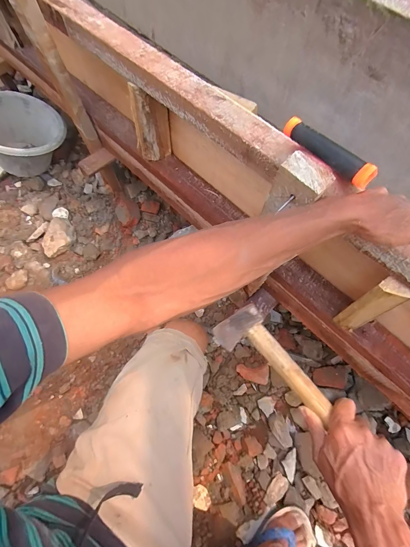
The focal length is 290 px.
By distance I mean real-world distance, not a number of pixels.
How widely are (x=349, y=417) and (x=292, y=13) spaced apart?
27.91 inches

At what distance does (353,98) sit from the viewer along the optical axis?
0.579m

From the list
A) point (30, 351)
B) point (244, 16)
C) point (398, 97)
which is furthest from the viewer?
point (244, 16)

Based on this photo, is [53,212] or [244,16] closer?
[244,16]

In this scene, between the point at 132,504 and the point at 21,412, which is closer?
the point at 132,504

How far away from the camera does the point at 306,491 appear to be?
67.1cm

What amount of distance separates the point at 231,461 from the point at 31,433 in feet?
1.556

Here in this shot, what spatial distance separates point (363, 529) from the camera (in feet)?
0.937

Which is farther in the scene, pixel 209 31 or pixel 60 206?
pixel 60 206

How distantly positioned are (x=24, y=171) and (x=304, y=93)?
0.865 meters

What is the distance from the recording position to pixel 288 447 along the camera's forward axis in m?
0.699

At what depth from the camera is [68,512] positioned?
1.237 ft

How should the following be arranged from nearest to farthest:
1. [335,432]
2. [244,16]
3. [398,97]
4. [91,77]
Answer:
[335,432] → [398,97] → [244,16] → [91,77]

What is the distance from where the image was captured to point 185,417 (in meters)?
0.510

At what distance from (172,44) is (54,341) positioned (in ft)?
3.524

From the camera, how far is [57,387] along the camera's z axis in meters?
0.716

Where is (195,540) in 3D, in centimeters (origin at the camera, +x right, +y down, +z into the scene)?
(-2.1, 56.0, 60.3)

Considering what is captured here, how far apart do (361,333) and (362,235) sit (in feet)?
0.913

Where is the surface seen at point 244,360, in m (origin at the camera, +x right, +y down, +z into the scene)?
(0.108, 0.237, 0.783)

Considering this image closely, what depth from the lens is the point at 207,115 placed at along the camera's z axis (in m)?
0.438

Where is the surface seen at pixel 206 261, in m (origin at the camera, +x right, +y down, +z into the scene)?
(0.002, -0.011, 0.258)

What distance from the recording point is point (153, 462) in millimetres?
457

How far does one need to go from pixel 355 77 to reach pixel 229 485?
89.5cm
